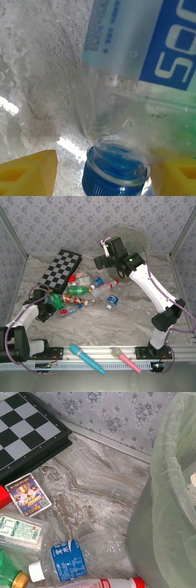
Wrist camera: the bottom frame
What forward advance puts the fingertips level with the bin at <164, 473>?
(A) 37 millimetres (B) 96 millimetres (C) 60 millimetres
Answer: (B) 96 millimetres
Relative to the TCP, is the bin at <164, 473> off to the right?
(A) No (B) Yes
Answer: (B) Yes
